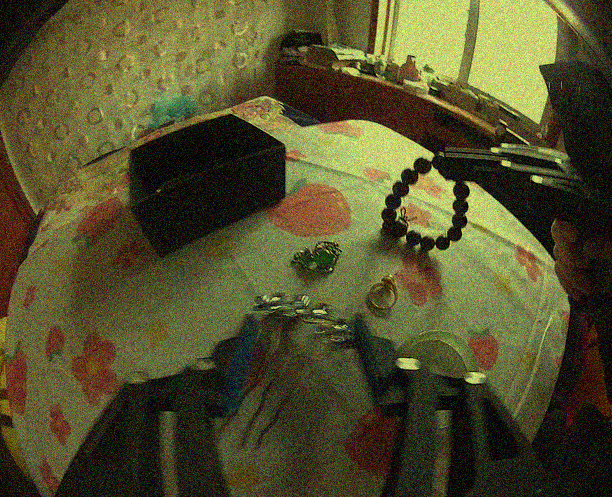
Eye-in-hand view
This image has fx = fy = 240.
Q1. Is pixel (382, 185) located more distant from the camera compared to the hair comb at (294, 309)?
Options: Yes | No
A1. Yes

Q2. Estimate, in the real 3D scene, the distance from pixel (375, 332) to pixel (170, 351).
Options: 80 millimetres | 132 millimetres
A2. 132 millimetres

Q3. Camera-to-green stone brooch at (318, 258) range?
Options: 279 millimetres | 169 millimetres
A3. 169 millimetres

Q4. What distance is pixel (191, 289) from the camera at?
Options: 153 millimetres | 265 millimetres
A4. 153 millimetres

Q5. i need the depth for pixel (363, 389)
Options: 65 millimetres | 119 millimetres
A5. 119 millimetres

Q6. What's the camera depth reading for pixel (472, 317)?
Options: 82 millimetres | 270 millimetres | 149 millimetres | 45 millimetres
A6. 149 millimetres

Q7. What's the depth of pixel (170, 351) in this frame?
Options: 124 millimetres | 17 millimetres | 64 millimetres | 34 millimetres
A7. 124 millimetres

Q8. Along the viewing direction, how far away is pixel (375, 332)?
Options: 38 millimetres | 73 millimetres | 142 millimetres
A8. 142 millimetres

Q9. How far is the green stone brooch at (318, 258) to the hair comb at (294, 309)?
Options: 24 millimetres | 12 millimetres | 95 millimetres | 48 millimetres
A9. 48 millimetres

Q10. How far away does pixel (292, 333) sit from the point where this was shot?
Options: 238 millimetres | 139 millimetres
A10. 139 millimetres

